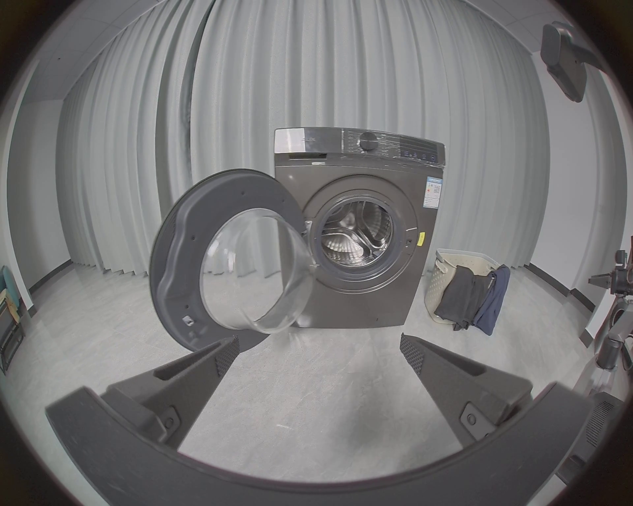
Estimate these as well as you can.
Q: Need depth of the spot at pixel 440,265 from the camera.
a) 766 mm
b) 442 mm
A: a) 766 mm
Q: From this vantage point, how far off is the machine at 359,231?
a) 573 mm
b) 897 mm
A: b) 897 mm
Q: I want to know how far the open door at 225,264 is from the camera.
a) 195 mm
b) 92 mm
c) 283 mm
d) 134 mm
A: c) 283 mm
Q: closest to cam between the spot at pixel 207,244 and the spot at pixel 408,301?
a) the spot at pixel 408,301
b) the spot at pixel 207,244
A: b) the spot at pixel 207,244
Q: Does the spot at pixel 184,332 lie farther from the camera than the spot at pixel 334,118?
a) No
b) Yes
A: a) No
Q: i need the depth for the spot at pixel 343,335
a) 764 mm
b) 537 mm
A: a) 764 mm
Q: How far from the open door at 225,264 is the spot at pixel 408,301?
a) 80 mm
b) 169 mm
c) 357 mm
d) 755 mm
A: d) 755 mm
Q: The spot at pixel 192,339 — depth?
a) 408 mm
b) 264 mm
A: b) 264 mm
